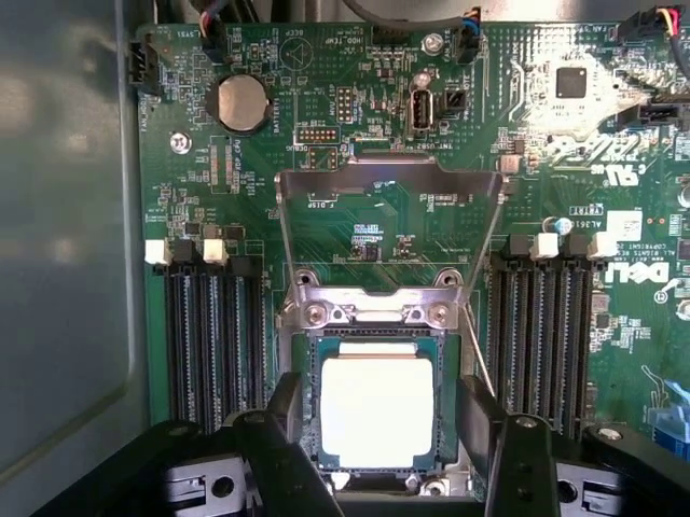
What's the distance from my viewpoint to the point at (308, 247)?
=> approximately 0.162 m
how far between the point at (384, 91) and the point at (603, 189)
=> approximately 0.090 m
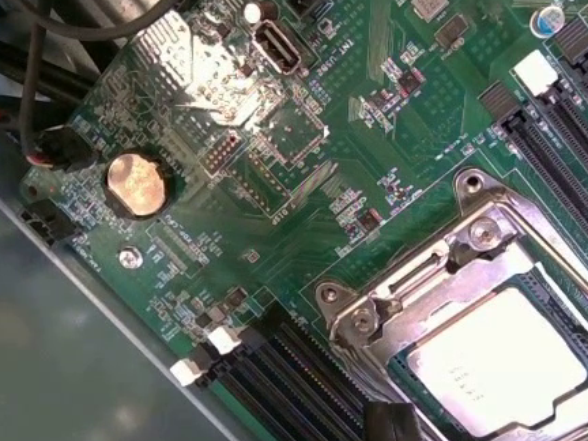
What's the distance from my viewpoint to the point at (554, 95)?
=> approximately 0.123 m
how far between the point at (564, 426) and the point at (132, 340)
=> approximately 0.145 m
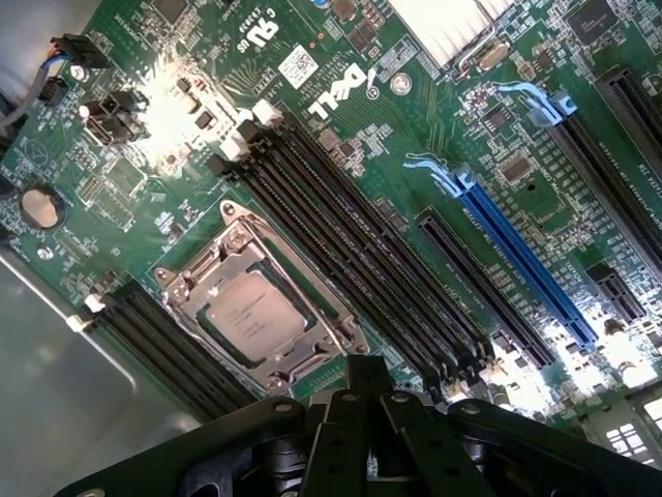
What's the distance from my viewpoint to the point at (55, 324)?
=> approximately 0.221 m
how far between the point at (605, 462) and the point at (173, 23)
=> approximately 0.198 m
